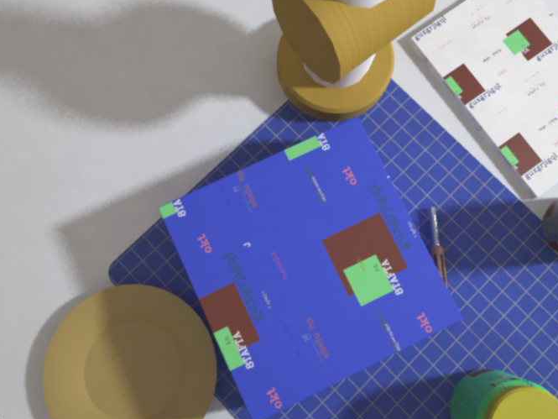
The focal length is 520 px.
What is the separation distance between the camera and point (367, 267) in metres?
0.510

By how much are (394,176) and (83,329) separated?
0.390m

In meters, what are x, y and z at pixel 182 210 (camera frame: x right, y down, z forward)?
(-0.095, 0.001, 0.514)

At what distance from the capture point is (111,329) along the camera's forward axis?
1.887ft

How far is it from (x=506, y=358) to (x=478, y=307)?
0.061 m

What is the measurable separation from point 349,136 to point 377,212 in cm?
8.2

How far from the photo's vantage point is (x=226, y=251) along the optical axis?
509 mm

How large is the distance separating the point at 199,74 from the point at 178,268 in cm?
23.4

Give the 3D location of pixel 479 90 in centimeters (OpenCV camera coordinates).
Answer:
(23.8, -14.2, 61.9)

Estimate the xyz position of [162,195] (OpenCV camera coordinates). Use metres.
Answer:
(-0.136, -0.017, 0.604)

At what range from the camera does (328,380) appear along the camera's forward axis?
49.4 cm

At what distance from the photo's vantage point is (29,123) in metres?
0.613

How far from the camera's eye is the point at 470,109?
0.615m

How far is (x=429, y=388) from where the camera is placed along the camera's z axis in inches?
22.74

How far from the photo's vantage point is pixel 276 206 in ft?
1.696

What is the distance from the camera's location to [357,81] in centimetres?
59.1
